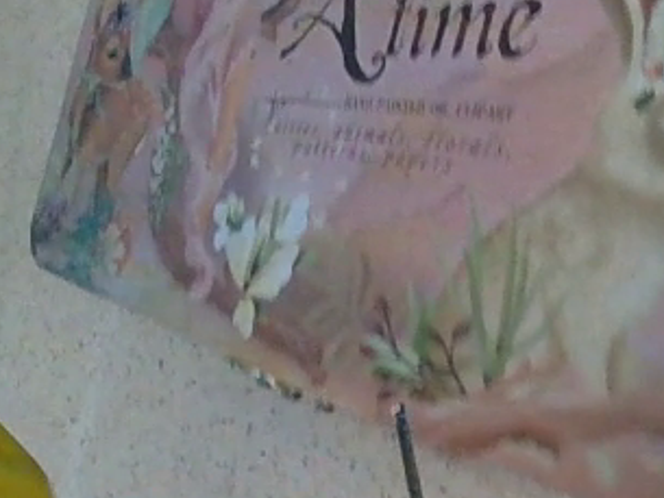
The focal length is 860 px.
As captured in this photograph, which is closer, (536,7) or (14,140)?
(536,7)

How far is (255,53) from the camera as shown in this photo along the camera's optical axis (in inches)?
8.07

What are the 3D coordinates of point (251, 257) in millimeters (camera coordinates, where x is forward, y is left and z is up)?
(190, 17, -2)

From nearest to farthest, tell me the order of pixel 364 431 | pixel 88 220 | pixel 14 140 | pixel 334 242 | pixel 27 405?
pixel 334 242, pixel 88 220, pixel 364 431, pixel 27 405, pixel 14 140

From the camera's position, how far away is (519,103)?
0.462 ft

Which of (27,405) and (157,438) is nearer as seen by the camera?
(157,438)

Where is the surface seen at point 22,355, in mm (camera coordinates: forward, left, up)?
(492, 171, -60)

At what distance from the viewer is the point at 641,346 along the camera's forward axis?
11.4 cm

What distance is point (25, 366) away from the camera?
1.597 ft

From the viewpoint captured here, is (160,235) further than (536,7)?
Yes

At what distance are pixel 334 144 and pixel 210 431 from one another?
0.20 metres

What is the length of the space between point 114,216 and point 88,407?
20.7 cm

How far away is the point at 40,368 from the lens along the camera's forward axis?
47.1 centimetres

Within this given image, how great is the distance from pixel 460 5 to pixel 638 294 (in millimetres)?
67

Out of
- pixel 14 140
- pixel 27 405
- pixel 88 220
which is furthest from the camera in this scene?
pixel 14 140

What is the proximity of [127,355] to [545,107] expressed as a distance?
30.3 cm

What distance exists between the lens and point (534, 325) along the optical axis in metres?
0.13

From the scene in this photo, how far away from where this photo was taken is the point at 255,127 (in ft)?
0.65

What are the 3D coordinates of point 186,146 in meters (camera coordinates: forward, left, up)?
(0.221, 0.036, 0.025)

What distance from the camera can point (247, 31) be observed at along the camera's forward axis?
21.0 cm

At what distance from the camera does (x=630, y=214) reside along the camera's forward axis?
12.0 centimetres

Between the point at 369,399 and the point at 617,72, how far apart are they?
0.07 meters
